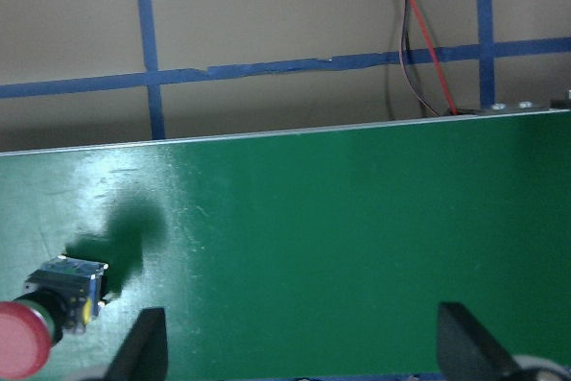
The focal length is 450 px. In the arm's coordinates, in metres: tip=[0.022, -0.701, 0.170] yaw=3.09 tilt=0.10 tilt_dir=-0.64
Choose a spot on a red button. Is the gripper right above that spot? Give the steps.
Red button: pixel (11, 345)
Where the gripper would land: (301, 241)
Error right in the picture: about -0.151 m
Error up in the picture: about -0.044 m
Picture right, in the arm's axes = (cos(yaw), sin(yaw)) = (cos(3.09), sin(3.09)) = (-0.999, 0.052)
Picture up, in the arm's axes = (-sin(yaw), cos(yaw)) = (-0.052, -0.999)
Move = error right * picture right + error up * picture up = -0.151 * (-0.999, 0.052) + (-0.044) * (-0.052, -0.999) = (0.153, 0.036) m
New position = tip + move = (0.022, -0.701) + (0.153, 0.036) = (0.175, -0.665) m
Length of the move = sqrt(0.153^2 + 0.036^2) = 0.157 m
Lined up (within 0.02 m)? 0.157 >= 0.02, so no
